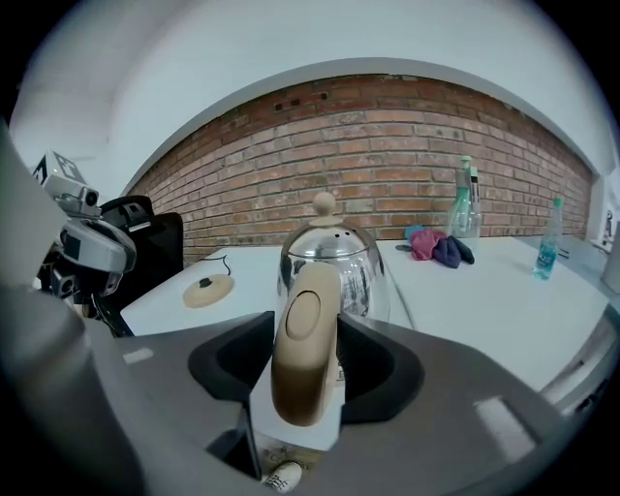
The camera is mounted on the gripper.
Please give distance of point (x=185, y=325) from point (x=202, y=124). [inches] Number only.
34.9

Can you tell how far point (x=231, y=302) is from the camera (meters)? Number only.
0.339

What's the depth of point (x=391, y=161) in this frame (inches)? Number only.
18.8

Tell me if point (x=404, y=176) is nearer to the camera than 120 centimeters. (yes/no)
yes

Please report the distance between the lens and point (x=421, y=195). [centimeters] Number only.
48.6

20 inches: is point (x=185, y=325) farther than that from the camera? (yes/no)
no

